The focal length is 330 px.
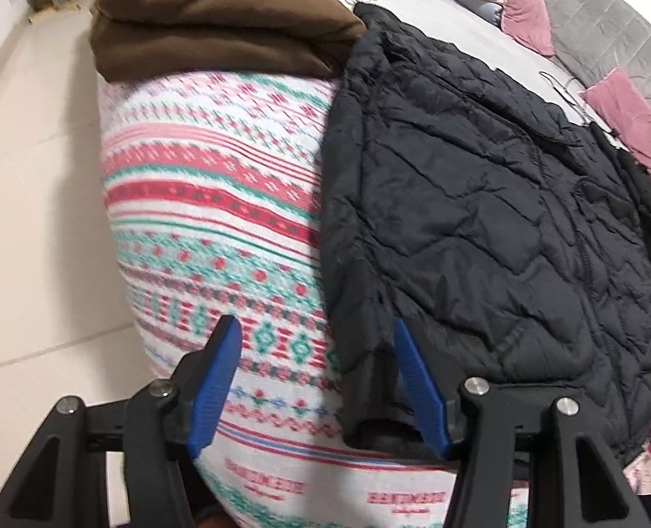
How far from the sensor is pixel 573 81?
3.886 feet

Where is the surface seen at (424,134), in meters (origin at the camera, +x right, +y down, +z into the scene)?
(0.086, -0.110, 0.260)

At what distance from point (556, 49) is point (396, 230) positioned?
194.4cm

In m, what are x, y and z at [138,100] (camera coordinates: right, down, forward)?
(-0.151, -0.130, 0.213)

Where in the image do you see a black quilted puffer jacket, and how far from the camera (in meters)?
(485, 230), 0.215 meters

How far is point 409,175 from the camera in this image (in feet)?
0.730

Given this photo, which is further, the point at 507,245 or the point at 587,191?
the point at 587,191

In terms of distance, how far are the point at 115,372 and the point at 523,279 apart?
621 mm

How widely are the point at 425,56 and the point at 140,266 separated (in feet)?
1.136

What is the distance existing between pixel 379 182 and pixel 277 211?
0.070m

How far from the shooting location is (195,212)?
17.7 centimetres

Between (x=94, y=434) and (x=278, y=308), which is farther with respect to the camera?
(x=278, y=308)

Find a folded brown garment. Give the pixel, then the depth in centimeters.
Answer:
(217, 14), 20.5 centimeters

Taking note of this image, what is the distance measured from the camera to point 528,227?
0.234m

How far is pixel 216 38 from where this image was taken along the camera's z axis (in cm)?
22.2

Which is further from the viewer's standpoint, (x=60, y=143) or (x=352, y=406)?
(x=60, y=143)

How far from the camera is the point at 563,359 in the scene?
0.172 metres

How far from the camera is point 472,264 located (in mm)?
194

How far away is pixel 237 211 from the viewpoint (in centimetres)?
18.3
